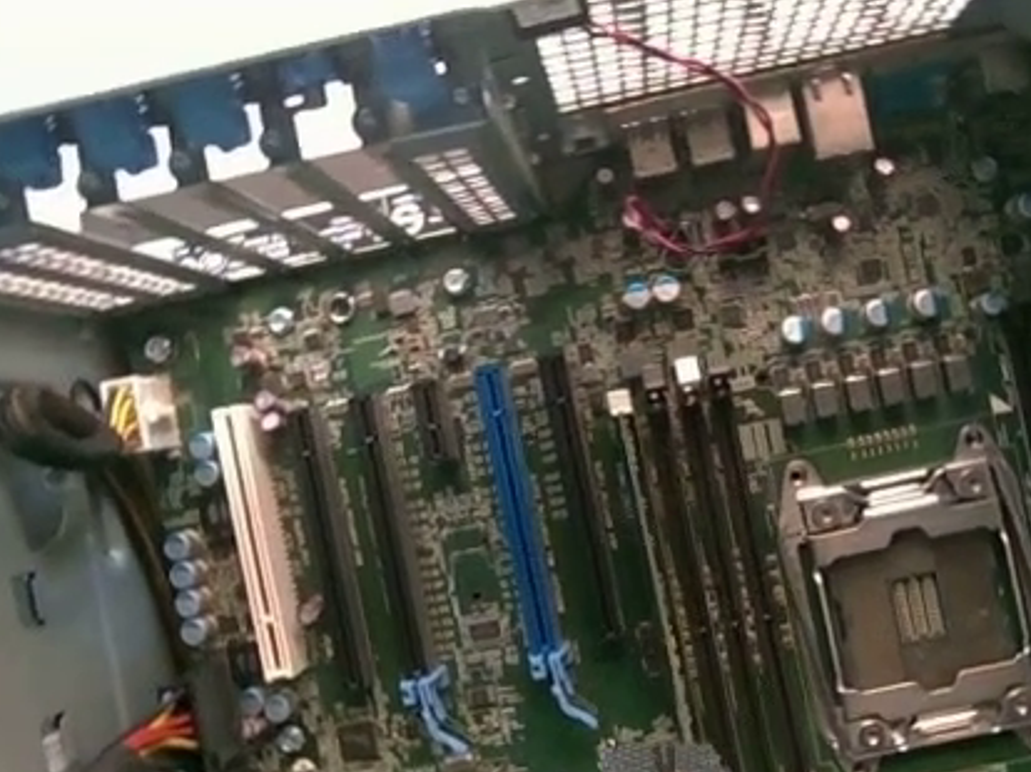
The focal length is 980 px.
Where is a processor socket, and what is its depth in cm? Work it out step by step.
Location: (925, 633)
Edge pixels: (896, 477), (949, 740)
Size in the image = √((949 − 896)² + (740 − 477)²) = 268 px
Actual size ≈ 8.3 cm
Distance = focal length × actual size / size in the image = 980 × 8.3 / 268 = 30.4 cm
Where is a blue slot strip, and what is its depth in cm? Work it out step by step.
Location: (504, 437)
Edge pixels: (478, 369), (569, 716)
Size in the image = √((569 − 478)² + (716 − 369)²) = 359 px
Actual size ≈ 11.0 cm
Distance = focal length × actual size / size in the image = 980 × 11.0 / 359 = 30.0 cm
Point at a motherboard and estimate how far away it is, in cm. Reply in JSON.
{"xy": [536, 504], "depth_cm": 31.5}
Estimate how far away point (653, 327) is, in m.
0.314
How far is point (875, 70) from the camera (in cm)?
29.3
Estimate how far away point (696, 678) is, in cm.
30.9
